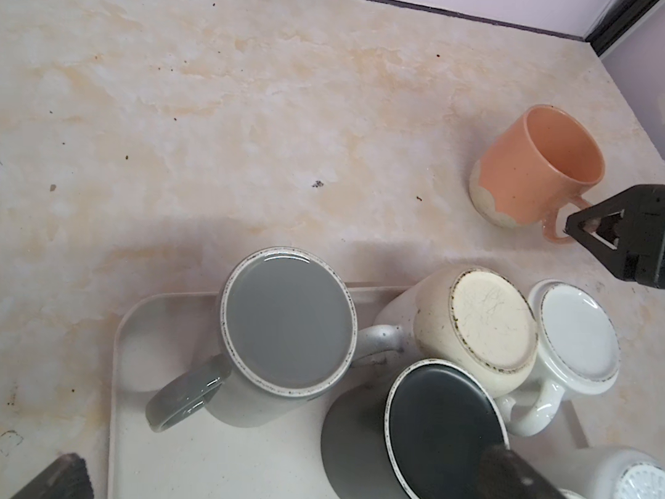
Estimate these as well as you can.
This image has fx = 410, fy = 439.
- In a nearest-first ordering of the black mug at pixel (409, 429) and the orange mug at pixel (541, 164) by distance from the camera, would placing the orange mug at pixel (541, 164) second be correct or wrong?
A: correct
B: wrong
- A: correct
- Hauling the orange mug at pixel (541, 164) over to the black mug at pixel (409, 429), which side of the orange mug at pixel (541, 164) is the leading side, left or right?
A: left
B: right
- A: left
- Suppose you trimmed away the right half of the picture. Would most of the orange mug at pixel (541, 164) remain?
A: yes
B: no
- B: no
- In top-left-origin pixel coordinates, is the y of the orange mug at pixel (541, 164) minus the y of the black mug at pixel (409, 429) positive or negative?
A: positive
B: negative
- B: negative
